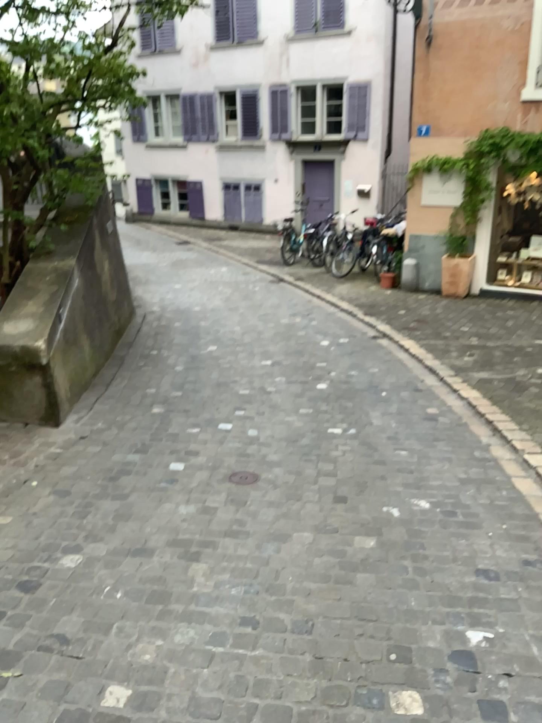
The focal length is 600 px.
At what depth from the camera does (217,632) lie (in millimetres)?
2162

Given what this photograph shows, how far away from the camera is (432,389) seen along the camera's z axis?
4.72 m

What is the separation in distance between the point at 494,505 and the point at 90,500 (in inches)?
81.6

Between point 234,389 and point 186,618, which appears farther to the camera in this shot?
point 234,389

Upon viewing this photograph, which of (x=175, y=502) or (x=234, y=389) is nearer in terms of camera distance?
(x=175, y=502)

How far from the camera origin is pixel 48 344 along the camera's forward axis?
3973 mm

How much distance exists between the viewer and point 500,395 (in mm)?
4613

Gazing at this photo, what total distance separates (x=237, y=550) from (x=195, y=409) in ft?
5.81

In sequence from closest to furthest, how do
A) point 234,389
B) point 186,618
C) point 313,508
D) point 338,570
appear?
point 186,618 → point 338,570 → point 313,508 → point 234,389

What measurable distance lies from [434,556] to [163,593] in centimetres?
117

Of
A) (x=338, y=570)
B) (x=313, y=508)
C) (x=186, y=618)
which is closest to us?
(x=186, y=618)

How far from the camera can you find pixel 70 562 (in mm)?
2574

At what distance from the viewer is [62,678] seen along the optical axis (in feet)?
6.44

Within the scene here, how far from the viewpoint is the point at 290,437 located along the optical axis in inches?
156

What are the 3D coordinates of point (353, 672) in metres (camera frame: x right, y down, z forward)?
(0.27, 1.04, 1.98)

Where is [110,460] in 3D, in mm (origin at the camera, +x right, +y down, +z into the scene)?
(-940, 628, 3559)

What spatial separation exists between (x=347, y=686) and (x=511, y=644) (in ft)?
2.04

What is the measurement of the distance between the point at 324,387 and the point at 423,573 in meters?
2.36

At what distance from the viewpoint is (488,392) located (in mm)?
4672

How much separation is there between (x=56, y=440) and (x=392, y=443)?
2147 millimetres

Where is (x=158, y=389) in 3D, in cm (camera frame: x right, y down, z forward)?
(-85, 28, 462)

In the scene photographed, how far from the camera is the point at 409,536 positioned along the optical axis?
9.20 feet
